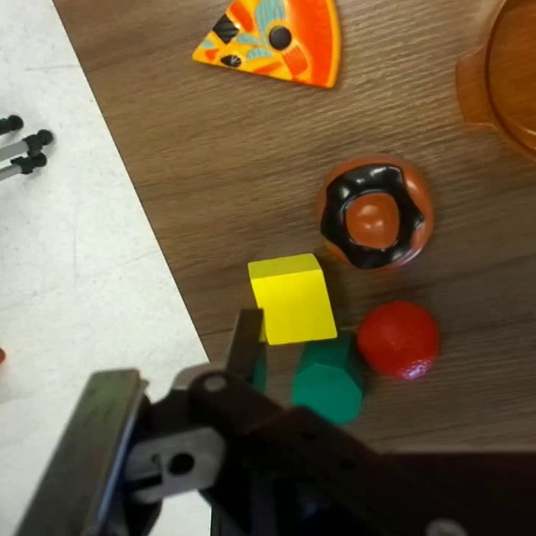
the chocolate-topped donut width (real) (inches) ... 2
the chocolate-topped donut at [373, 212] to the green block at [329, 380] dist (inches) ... 4
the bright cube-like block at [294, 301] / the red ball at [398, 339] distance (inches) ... 2
